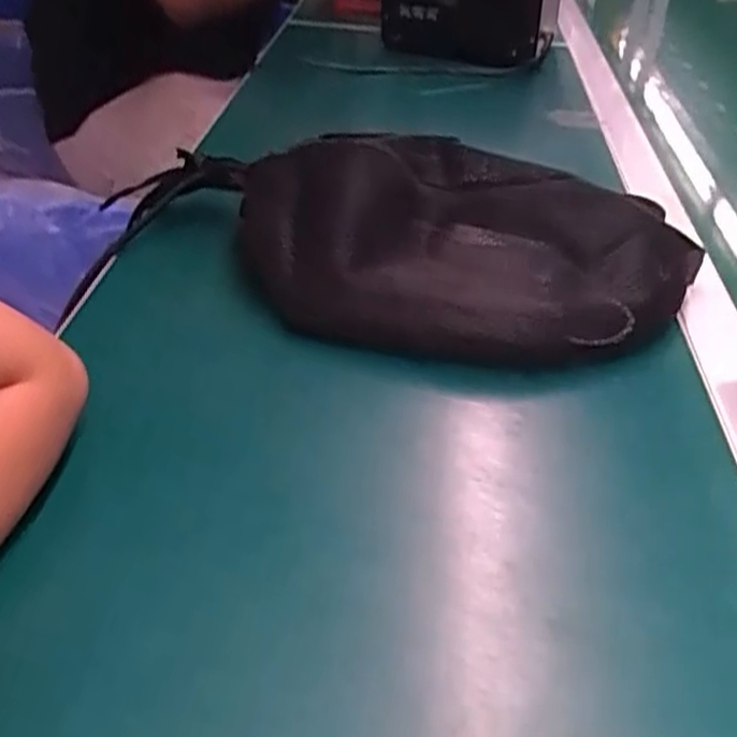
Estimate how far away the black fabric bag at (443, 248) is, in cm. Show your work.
Edge pixels: (240, 212), (695, 280)
Real size ≈ 27.9 cm
Size in pixels = √((695 - 240)² + (280 - 212)²) = 460 px
Focal length ≈ 800 px
Distance = focal length · real size / size in pixels = 800 · 27.9 / 460 = 48.5 cm
